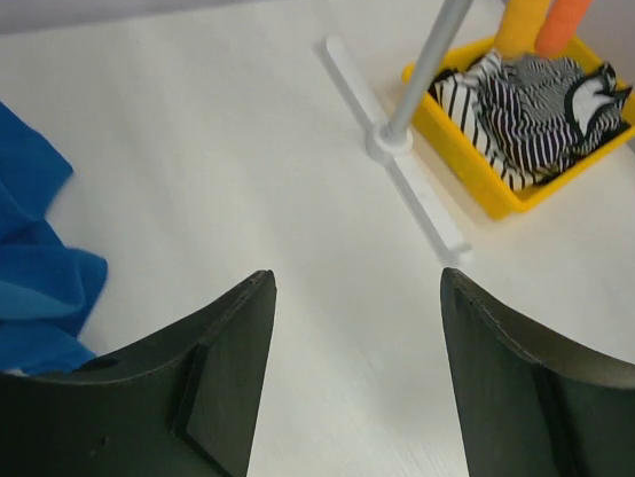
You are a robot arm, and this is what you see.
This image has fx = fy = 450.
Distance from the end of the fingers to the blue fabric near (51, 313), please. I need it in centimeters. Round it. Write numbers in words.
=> thirty-one centimetres
